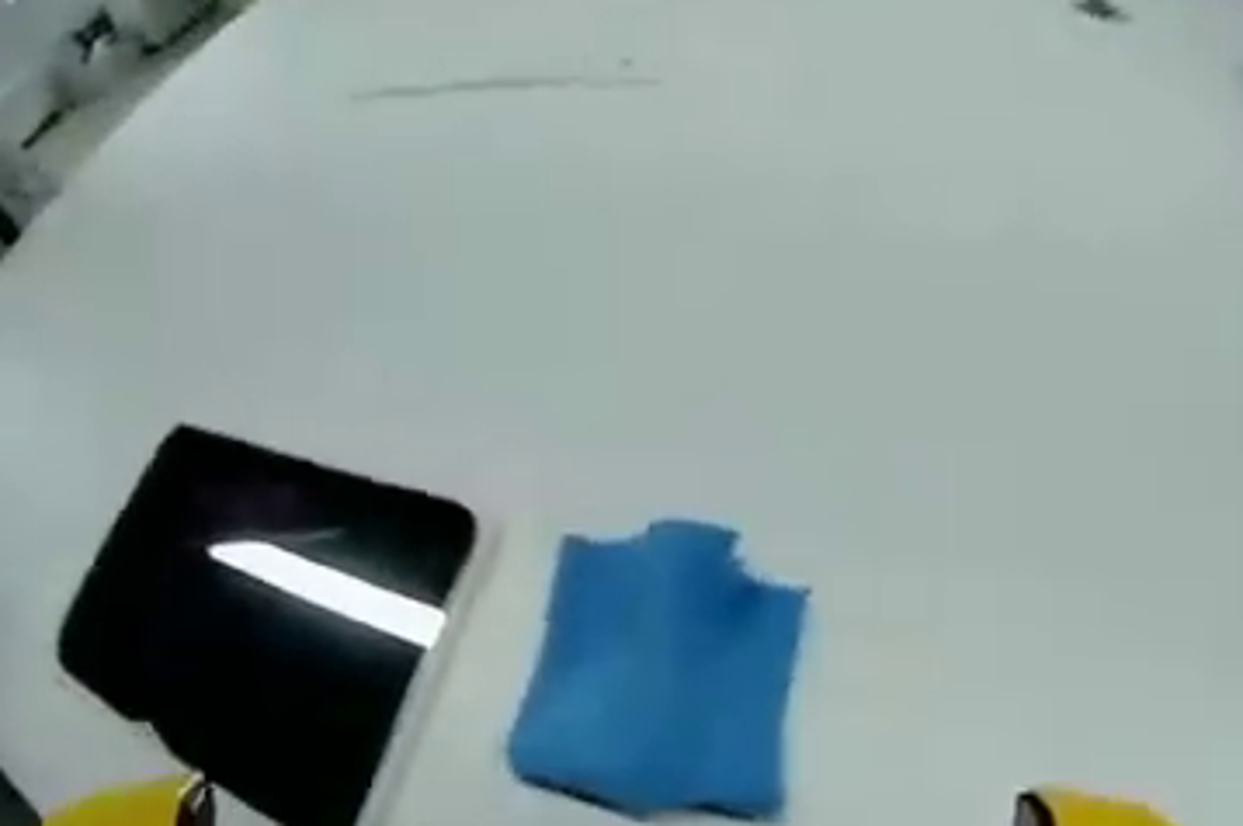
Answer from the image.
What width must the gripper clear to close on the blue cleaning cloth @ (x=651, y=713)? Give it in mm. The blue cleaning cloth @ (x=651, y=713): about 91 mm.
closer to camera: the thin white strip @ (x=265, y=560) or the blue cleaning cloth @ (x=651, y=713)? That would be the blue cleaning cloth.
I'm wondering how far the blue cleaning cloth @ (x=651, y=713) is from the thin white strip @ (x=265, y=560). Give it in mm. 198 mm
